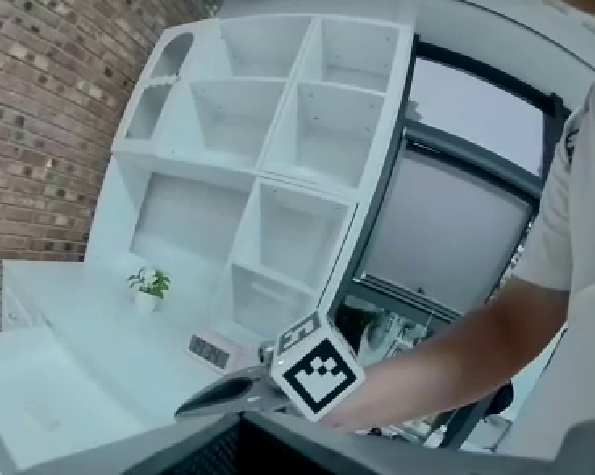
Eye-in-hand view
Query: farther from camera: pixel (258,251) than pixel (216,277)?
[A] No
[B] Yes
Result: A
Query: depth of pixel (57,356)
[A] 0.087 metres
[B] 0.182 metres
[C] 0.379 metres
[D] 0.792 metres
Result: C
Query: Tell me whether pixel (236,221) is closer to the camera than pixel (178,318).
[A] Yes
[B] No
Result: B
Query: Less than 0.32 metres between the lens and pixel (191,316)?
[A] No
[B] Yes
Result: A
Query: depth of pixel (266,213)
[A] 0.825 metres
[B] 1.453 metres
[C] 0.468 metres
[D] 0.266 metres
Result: A
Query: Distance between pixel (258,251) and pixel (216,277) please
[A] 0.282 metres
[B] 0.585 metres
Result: A
